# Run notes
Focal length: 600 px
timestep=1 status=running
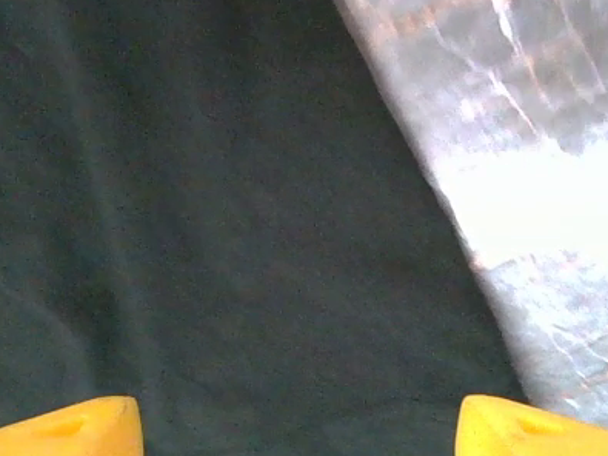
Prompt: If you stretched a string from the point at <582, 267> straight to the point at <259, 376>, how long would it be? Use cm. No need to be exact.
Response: 11 centimetres.

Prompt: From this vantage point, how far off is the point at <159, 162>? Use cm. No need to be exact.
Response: 18 centimetres.

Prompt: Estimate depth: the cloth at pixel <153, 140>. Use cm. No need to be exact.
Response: 17 centimetres.

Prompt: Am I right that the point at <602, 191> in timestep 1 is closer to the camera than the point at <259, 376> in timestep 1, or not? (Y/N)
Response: Y.

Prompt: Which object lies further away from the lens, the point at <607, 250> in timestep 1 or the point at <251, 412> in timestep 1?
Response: The point at <251, 412> in timestep 1.

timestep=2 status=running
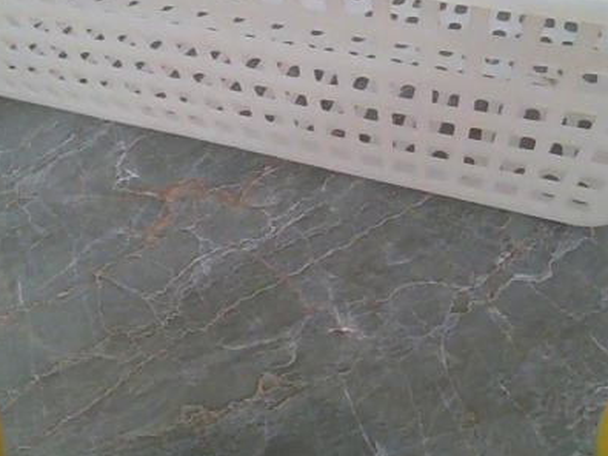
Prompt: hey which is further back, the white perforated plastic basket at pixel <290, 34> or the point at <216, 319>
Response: The point at <216, 319>.

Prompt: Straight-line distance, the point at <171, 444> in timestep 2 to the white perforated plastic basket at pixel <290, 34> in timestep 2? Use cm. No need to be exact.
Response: 11 centimetres.

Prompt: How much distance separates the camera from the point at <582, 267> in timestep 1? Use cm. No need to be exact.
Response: 15 centimetres.

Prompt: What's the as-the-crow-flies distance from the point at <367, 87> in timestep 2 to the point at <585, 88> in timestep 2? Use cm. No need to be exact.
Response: 5 centimetres.

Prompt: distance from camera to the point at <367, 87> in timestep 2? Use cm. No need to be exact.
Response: 16 centimetres.

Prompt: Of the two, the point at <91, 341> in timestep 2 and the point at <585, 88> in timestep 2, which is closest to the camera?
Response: The point at <585, 88> in timestep 2.

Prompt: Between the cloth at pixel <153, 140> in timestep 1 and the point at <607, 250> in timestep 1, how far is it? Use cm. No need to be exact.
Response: 12 centimetres.

